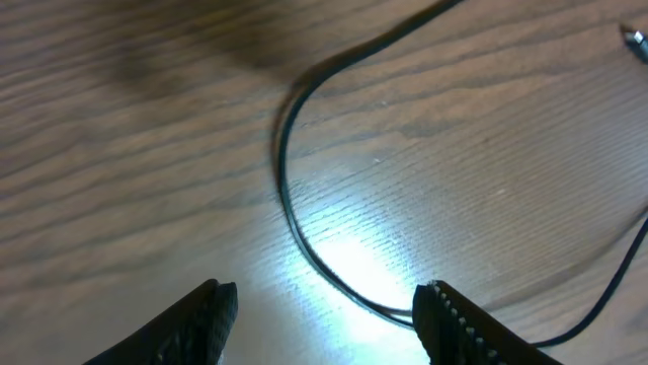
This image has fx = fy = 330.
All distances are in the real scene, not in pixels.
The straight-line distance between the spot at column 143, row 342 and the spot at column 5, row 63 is 6 inches.
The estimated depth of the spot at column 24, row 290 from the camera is 7 inches.
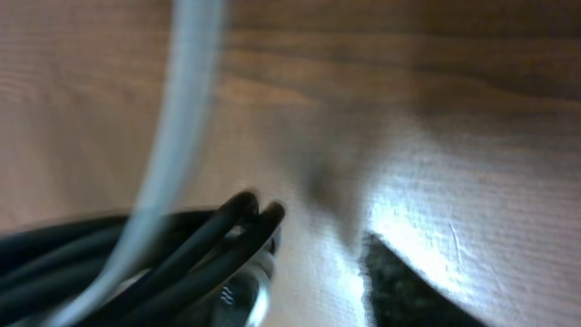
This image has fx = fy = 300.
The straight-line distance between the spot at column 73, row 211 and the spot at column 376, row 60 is 15 inches.
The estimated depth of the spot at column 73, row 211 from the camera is 14 inches.
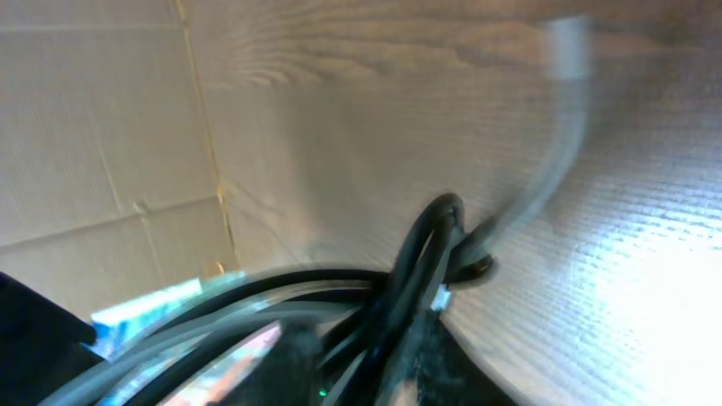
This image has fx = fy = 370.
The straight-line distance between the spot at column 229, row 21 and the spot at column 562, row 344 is 22 inches.
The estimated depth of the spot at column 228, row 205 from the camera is 35 inches.
